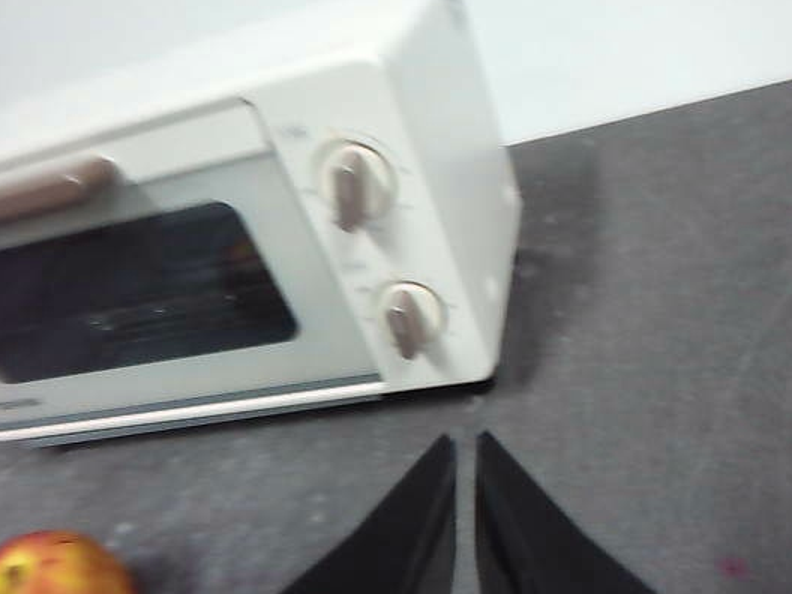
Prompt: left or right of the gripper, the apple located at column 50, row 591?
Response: left

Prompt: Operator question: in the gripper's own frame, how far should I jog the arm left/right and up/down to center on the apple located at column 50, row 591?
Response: left 0.173 metres / down 0.147 metres

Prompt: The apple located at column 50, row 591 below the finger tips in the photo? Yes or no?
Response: yes

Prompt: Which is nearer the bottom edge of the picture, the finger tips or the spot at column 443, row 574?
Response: the spot at column 443, row 574

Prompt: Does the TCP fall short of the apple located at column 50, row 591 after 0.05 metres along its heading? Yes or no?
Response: yes

